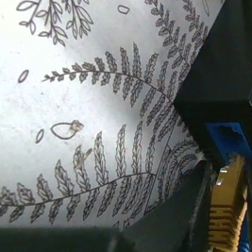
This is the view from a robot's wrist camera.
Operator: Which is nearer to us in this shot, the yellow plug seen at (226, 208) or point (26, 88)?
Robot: point (26, 88)
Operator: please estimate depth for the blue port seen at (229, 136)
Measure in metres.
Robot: around 0.14 meters
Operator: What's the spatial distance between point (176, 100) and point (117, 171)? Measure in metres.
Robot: around 0.04 meters
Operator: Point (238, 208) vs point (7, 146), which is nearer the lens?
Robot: point (7, 146)
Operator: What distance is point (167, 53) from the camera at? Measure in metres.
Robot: around 0.14 meters
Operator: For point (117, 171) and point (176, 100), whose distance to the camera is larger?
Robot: point (176, 100)
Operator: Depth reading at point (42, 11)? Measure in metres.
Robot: around 0.10 meters
